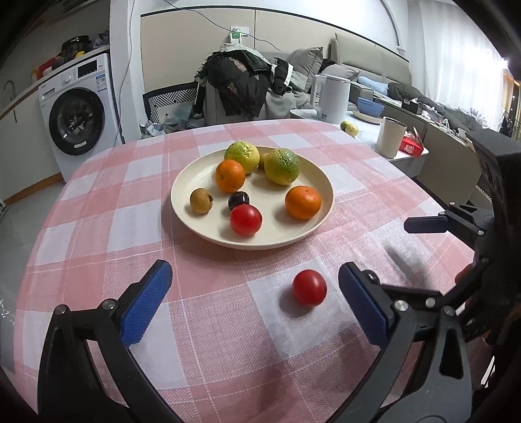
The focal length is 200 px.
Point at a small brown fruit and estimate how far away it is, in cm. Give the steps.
Location: (201, 200)
Edges: (195, 189), (207, 212)
Size in pixels = √((207 - 195)² + (212 - 189)²) = 26 px
True size ≈ 2.9 cm
Distance = focal length × true size / size in pixels = 200 × 2.9 / 26 = 22.3 cm
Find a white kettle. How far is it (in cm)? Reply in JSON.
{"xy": [331, 107], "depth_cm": 78.2}
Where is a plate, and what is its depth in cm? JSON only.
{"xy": [281, 229], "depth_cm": 21.2}
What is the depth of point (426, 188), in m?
0.85
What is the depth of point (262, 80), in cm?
107.1
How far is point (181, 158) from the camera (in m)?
0.34
